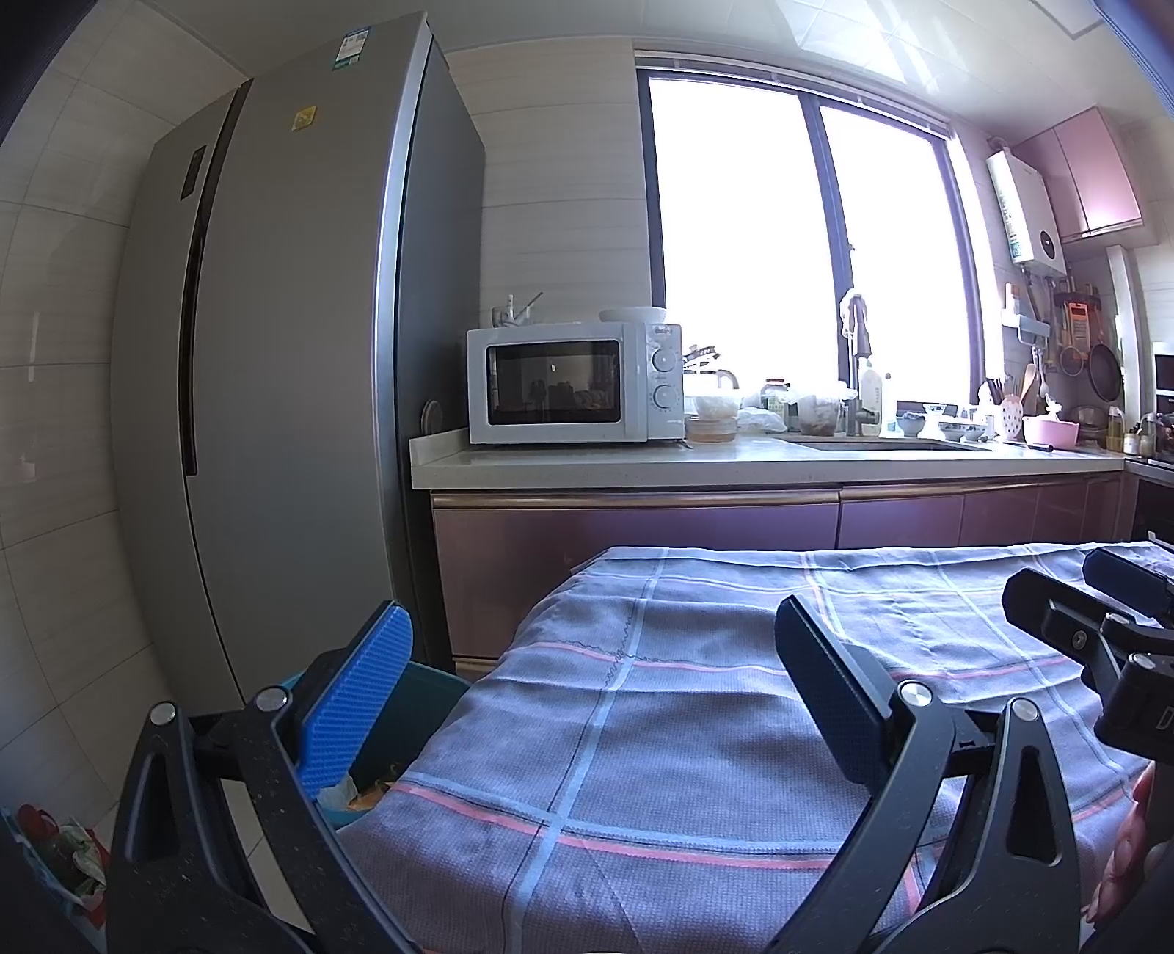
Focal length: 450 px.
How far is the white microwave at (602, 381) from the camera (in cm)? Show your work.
Physical span ≈ 43.9 cm
Endpoints: (468, 385), (682, 380)
Apparent span = √((682 − 468)² + (385 − 380)²) = 214 px
Distance = focal length × physical span ÷ apparent span = 450 × 43.9 ÷ 214 = 92.3 cm
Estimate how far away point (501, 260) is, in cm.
118.3
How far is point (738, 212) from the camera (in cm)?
124.3
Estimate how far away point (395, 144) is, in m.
0.557
